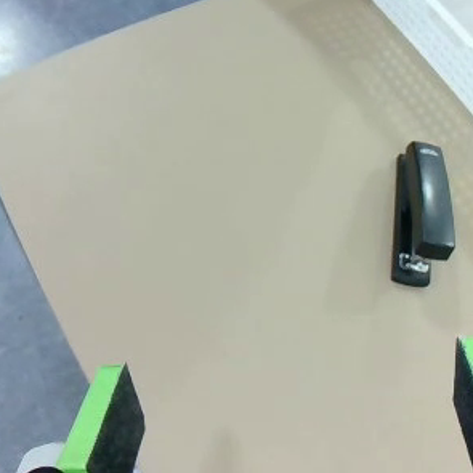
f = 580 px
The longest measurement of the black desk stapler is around 117 millimetres.
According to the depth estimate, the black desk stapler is 421 millimetres from the camera.
